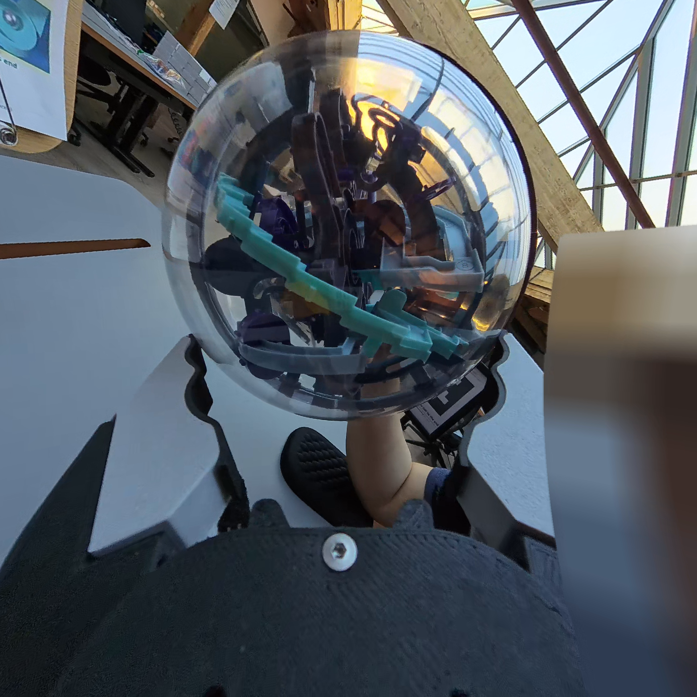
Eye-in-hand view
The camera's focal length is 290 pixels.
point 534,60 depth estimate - 174.3 inches
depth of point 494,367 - 3.9 inches
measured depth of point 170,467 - 2.7 inches
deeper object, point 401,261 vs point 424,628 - point 401,261
